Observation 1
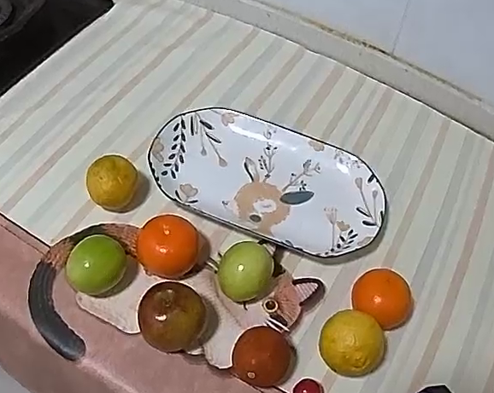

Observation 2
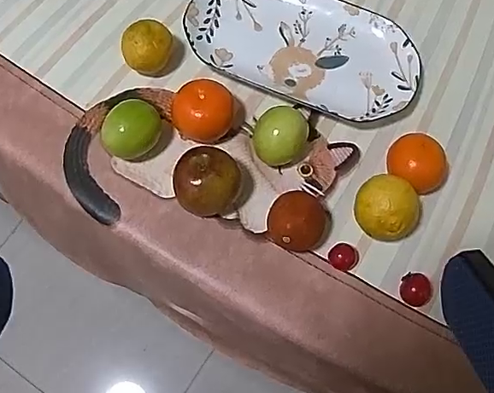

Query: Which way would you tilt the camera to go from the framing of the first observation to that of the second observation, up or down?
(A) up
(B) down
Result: (B) down
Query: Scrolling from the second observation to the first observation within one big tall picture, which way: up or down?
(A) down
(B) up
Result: (B) up
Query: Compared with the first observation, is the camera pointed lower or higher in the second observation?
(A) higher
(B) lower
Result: (B) lower
